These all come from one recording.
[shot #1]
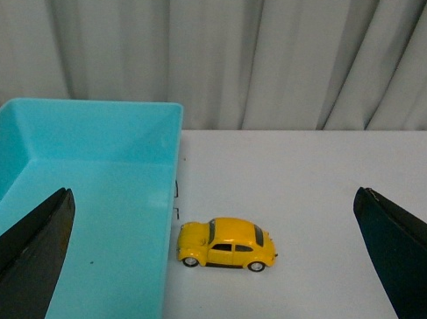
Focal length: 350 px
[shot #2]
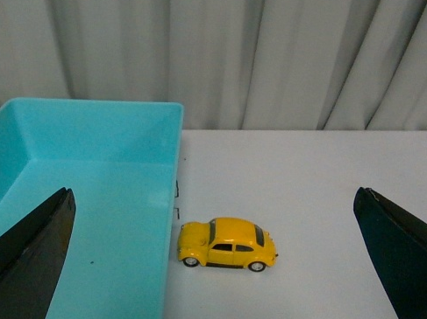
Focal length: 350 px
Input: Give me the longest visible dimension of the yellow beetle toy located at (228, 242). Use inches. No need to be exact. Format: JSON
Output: {"estimate_in": 4}
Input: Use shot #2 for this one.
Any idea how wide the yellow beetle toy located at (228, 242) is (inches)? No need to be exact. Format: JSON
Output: {"estimate_in": 2}
